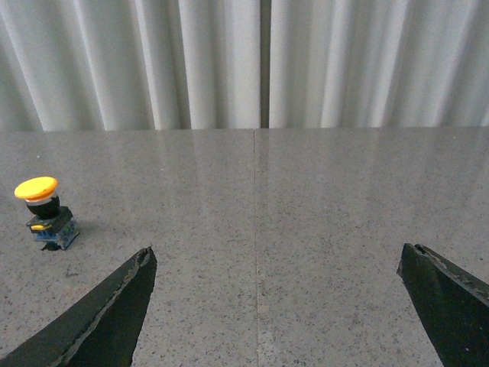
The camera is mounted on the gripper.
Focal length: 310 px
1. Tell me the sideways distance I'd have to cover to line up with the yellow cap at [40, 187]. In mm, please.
215 millimetres to the left
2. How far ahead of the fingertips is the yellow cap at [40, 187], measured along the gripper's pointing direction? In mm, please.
Roughly 187 millimetres
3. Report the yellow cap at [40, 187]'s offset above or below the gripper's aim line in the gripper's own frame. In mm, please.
83 millimetres down
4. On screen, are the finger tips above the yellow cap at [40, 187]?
No
